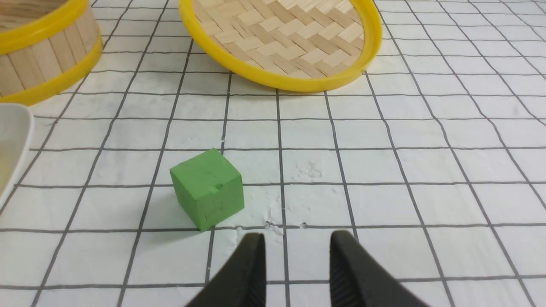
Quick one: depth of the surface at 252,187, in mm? about 289 mm
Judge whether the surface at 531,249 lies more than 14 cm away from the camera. yes
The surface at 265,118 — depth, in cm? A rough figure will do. about 35 cm
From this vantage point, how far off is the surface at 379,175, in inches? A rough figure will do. about 12 in
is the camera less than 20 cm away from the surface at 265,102 no
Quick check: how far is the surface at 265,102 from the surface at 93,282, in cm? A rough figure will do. about 21 cm
